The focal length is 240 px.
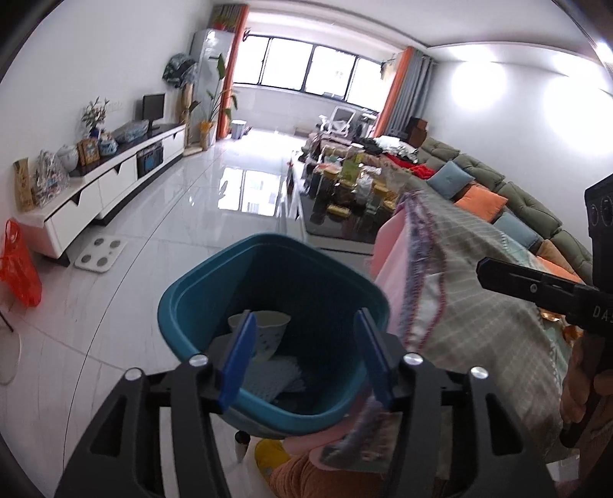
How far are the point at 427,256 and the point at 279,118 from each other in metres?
4.71

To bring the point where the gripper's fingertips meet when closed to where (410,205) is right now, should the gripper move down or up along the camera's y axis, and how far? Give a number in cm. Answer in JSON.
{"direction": "up", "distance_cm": 12.4}

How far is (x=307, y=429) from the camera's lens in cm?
12.4

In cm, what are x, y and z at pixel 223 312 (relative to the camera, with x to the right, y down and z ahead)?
(-11.2, 7.7, 29.5)

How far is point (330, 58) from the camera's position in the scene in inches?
137.79

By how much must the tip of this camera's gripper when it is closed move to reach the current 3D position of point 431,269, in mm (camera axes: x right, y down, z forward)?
(123, -19, 80)

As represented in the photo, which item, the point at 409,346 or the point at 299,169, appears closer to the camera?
the point at 409,346

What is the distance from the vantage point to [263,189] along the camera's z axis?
2020 mm

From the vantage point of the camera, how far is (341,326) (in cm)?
30.5

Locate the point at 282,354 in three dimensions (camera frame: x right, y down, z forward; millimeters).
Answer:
(-39, 153, 334)

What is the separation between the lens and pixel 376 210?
1.06m

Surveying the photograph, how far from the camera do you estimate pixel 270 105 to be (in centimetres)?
389.8

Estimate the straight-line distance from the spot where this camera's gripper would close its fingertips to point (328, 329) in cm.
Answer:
20.1

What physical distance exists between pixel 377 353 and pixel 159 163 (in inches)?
89.07

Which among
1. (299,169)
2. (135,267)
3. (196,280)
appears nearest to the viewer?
(196,280)

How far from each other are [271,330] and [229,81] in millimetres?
3540

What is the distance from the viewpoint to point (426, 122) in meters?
2.79

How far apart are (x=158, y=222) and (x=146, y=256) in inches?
13.31

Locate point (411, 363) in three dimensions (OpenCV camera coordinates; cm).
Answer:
(3.4, 3.6, 6.7)

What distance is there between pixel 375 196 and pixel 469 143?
2230mm

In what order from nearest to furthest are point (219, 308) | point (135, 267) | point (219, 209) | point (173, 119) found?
point (219, 308) < point (135, 267) < point (219, 209) < point (173, 119)

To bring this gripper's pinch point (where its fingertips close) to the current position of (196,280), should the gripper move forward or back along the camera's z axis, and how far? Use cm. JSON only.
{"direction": "forward", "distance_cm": 9.4}

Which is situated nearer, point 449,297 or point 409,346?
point 409,346

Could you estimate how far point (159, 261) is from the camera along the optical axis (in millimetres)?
1066

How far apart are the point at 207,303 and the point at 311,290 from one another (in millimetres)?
135

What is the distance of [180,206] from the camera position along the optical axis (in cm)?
151.3

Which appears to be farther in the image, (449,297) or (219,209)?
(219,209)
